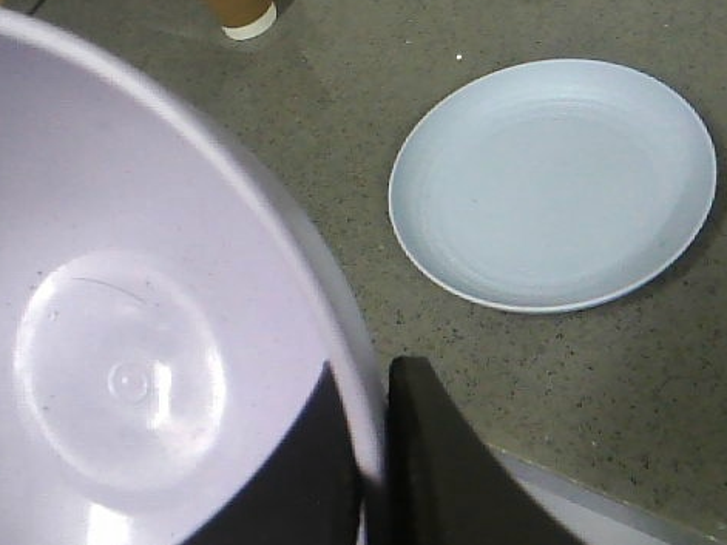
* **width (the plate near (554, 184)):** 0.219 metres
